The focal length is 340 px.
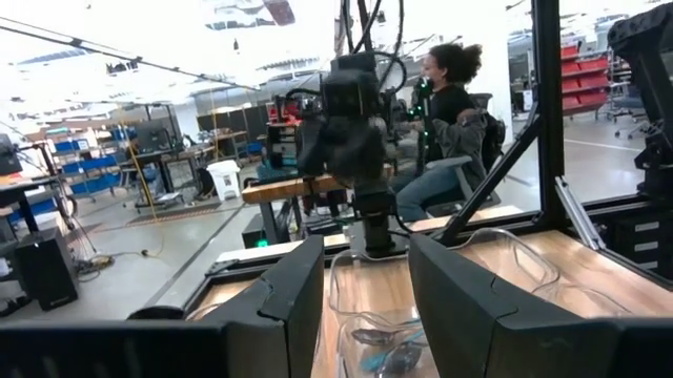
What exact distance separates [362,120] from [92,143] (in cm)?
615.9

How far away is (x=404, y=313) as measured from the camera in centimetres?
52.4

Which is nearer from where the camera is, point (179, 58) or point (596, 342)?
point (596, 342)

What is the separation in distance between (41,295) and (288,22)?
428.3 centimetres

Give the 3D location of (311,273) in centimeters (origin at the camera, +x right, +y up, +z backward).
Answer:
(-0.6, -1.9, -8.0)

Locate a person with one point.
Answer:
(447, 125)

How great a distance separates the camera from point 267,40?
5040mm

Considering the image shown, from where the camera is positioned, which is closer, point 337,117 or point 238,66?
point 337,117

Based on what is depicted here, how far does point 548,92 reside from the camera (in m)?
0.640

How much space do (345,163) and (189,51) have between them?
17.888ft

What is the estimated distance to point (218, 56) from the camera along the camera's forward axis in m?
5.032

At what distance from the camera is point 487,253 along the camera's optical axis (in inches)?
25.92

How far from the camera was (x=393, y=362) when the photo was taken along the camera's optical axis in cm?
42.2

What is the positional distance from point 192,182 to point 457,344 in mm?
6166

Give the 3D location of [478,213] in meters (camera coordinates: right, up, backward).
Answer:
(0.337, -0.053, -0.815)

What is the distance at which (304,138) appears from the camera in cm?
37.1

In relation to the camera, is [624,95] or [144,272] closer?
[144,272]

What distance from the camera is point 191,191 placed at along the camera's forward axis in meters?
5.705
